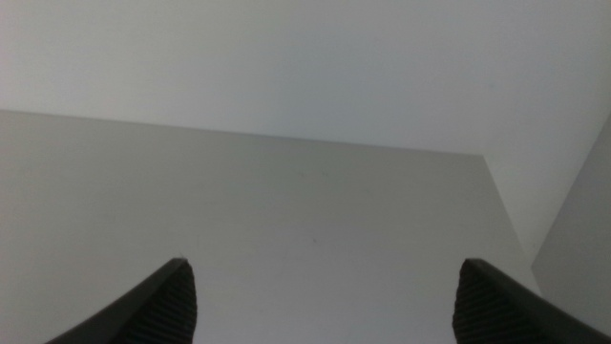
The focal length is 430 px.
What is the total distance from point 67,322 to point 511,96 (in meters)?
0.566

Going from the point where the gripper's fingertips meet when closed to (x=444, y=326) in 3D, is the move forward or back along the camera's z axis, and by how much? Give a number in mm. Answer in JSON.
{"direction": "forward", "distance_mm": 274}

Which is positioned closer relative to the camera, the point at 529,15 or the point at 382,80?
the point at 529,15

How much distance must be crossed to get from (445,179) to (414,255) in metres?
0.156

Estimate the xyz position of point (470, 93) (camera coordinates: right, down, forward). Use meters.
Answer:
(0.219, -0.104, 0.577)

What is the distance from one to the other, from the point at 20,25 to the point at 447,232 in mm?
634

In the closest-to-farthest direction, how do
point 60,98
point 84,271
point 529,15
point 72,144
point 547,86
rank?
point 84,271 < point 529,15 < point 547,86 < point 72,144 < point 60,98

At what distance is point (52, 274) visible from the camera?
0.422m

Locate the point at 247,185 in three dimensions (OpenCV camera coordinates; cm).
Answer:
(-7.4, 1.9, 55.1)

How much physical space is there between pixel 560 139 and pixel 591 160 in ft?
0.181

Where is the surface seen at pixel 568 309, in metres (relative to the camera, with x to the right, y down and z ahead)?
(0.385, 0.202, 0.634)

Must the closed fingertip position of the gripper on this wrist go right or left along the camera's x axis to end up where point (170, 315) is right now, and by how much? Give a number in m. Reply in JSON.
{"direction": "left", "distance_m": 0.037}

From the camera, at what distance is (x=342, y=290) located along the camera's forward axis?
1.391ft

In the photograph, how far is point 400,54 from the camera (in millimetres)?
561

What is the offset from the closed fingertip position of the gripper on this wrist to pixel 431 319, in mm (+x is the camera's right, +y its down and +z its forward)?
(109, 104, 280)

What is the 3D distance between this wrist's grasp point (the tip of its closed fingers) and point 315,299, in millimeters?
308

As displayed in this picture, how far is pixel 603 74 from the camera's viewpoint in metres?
0.539

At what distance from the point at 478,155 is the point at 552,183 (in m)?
0.122

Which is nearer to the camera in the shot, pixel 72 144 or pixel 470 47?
pixel 470 47

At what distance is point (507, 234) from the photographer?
495 mm

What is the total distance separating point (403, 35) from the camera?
54.6cm

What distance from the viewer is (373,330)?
1.271 feet

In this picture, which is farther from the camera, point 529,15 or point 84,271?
point 529,15

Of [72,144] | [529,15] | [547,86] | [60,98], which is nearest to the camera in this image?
[529,15]

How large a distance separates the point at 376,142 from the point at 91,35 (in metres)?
0.432

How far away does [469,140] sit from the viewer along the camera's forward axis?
2.030 feet

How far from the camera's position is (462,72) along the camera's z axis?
0.562 metres
